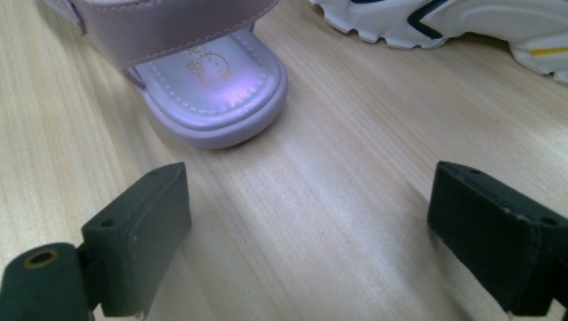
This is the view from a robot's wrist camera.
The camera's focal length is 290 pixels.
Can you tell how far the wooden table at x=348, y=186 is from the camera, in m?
Around 0.107 m.
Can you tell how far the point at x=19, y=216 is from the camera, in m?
Around 0.101 m.
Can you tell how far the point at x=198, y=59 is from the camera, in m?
Around 0.115 m.
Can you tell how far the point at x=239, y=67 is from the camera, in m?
Around 0.114 m.
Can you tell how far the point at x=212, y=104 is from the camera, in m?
Around 0.106 m.
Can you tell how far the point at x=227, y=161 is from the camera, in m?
Around 0.113 m.
